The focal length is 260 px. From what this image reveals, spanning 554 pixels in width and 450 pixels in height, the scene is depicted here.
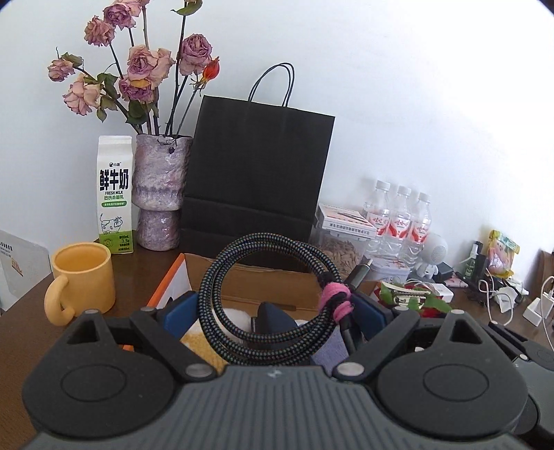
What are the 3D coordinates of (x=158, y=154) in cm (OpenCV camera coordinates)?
(-21.8, -14.2, 43.0)

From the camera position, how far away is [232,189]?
0.471 metres

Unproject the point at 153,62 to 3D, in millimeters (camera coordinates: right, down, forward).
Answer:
(-189, -260, 304)

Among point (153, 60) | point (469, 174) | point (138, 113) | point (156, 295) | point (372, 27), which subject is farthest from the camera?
point (469, 174)

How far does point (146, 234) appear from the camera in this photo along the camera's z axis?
0.496 metres

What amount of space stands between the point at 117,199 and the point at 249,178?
258 millimetres

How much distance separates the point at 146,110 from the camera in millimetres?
395

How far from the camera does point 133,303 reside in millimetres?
336

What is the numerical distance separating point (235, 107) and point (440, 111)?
51.4 centimetres

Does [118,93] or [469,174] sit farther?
[469,174]

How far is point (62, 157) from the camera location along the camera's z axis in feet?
1.743

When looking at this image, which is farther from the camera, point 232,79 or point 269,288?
point 232,79

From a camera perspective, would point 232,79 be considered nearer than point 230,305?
No

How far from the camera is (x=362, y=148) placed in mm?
552

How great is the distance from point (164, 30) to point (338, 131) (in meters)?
0.495

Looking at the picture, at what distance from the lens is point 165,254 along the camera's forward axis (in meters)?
0.503

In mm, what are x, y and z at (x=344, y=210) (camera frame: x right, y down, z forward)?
(150, -45, 548)

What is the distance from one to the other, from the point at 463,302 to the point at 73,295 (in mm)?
802

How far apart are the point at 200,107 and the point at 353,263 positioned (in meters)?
0.427

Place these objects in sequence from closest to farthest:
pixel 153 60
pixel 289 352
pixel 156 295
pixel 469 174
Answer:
1. pixel 289 352
2. pixel 156 295
3. pixel 153 60
4. pixel 469 174

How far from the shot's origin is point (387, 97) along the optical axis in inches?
20.13

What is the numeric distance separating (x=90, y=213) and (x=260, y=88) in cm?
55.5

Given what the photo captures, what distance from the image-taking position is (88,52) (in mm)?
438
